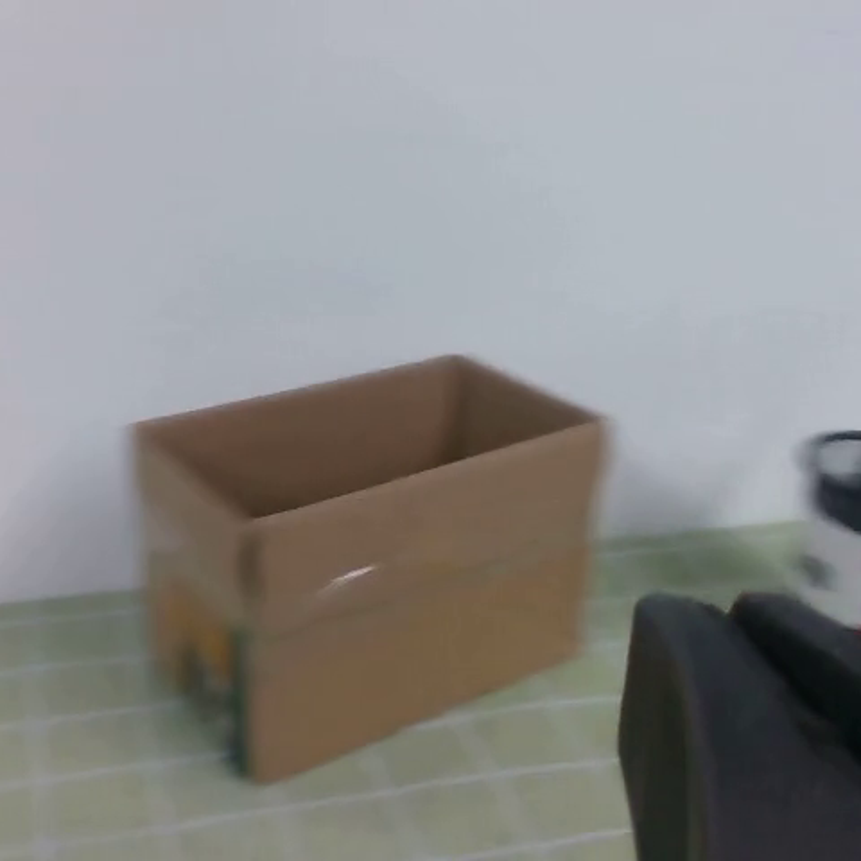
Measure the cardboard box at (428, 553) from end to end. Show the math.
True span ≈ 22.0 cm
Edges: (150, 613), (592, 518)
Apparent span = √((592 − 150)² + (613 − 518)²) = 452 px
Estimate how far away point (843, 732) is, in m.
0.086
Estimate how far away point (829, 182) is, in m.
0.608
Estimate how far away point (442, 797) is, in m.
0.472
